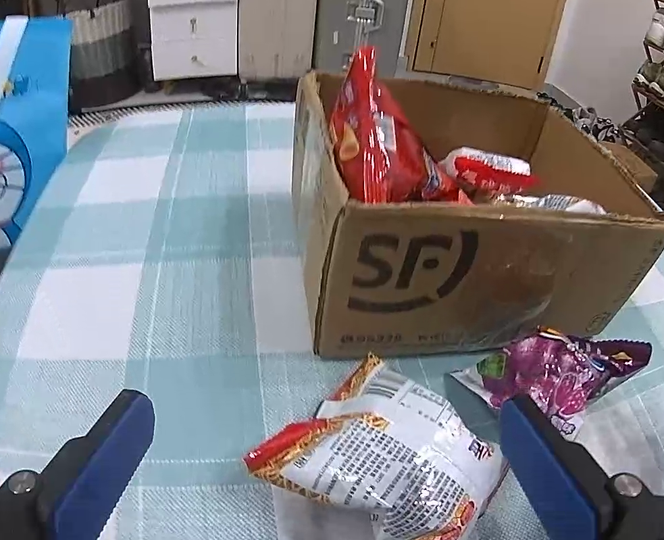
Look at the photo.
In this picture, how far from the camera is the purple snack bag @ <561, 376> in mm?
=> ~161 millimeters.
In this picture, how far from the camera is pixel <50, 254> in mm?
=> ~254 millimeters.
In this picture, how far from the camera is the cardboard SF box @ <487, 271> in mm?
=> ~175 millimeters.
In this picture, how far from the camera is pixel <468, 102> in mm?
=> ~273 millimeters.
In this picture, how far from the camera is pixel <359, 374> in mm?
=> ~187 millimeters.
